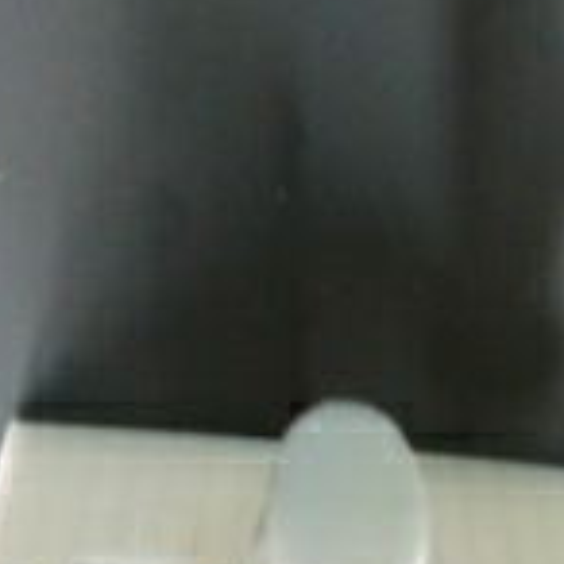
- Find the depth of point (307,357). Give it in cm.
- 10.7 cm
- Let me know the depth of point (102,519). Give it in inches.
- 4.2 in
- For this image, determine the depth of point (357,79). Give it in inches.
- 3.5 in
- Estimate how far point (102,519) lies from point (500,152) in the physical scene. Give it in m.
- 0.074 m
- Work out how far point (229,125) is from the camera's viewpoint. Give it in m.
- 0.093 m
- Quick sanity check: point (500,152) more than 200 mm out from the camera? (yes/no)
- no
